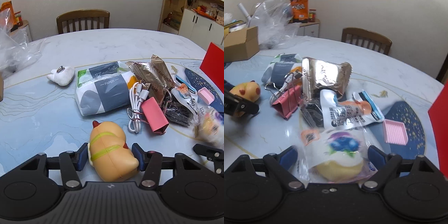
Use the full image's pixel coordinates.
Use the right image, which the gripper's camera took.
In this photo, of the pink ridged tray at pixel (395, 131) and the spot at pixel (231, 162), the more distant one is the pink ridged tray at pixel (395, 131).
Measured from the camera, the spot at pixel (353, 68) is 35.7 centimetres away.
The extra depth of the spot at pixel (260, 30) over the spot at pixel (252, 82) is 17.4 centimetres.
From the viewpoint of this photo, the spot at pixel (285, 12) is 45.6 centimetres away.
